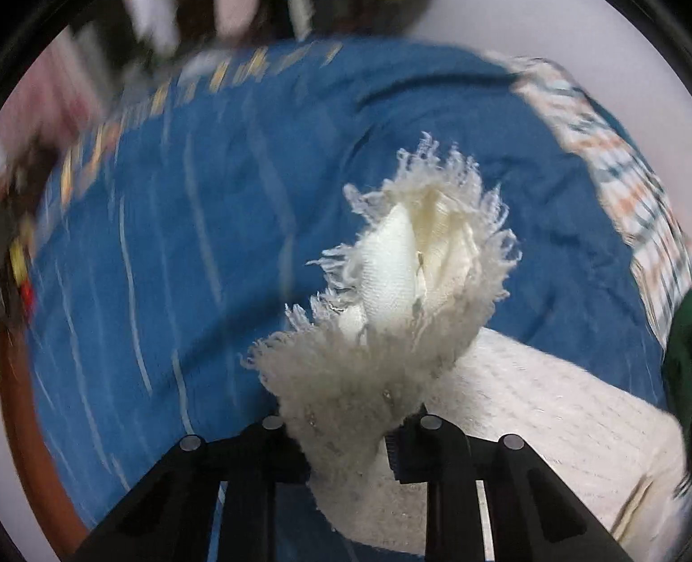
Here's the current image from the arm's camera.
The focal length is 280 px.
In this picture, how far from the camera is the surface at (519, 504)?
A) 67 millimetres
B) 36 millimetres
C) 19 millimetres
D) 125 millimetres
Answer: B)
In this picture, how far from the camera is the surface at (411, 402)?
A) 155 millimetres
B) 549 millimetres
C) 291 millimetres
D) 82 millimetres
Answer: D)
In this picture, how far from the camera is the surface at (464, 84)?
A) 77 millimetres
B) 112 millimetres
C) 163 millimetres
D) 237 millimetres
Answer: D)
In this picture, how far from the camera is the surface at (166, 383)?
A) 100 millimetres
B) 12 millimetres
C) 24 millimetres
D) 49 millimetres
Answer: A)
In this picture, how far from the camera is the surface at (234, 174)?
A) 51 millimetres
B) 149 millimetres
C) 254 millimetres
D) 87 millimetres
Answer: B)
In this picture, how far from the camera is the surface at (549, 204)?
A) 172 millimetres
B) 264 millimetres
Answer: A)
